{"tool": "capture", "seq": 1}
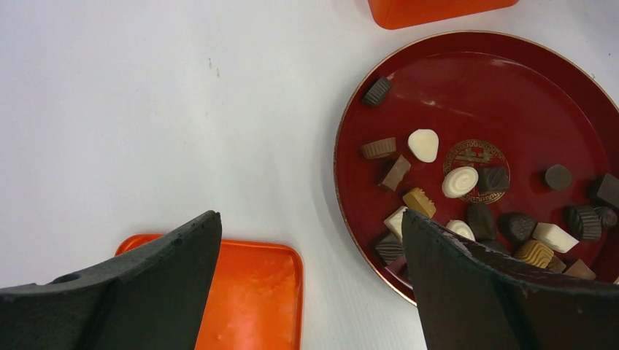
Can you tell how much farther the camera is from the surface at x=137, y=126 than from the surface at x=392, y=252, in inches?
1.9 inches
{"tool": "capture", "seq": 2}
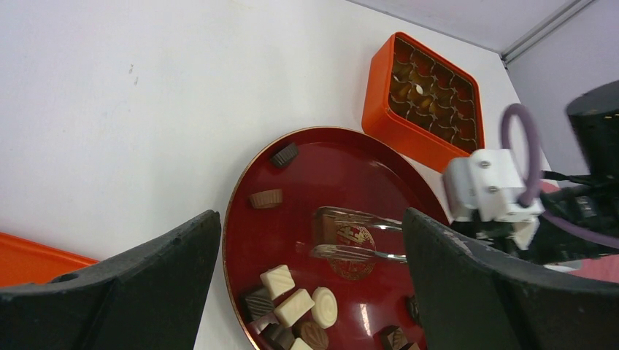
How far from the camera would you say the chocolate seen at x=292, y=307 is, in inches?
11.7 inches
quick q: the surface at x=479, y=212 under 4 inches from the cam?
no
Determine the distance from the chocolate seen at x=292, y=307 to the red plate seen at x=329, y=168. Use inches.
6.8 inches
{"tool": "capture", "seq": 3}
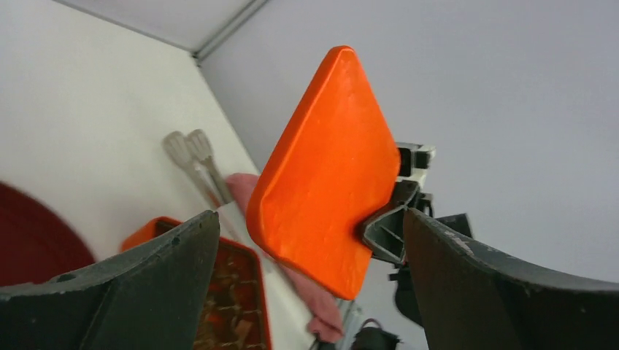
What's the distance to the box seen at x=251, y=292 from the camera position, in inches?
17.5 inches
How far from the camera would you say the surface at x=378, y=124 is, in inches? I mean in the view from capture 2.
17.0 inches
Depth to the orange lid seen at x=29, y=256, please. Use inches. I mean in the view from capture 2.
9.4 inches
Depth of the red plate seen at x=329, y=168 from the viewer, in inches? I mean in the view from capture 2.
15.7 inches
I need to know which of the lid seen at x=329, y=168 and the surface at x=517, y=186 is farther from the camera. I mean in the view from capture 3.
the surface at x=517, y=186
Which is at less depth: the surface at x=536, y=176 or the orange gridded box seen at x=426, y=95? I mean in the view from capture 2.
the surface at x=536, y=176
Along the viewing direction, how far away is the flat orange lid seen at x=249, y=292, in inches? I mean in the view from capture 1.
12.0 inches
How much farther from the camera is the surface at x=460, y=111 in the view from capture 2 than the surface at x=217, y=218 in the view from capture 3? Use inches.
14.6 inches
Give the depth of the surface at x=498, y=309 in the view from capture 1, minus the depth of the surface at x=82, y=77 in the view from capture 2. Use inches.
-9.6 inches
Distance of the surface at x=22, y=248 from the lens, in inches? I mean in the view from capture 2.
9.4 inches
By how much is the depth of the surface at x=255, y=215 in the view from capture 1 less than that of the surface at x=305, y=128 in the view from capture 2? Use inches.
2.2 inches
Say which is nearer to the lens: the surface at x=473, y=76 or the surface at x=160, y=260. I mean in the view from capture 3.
the surface at x=160, y=260
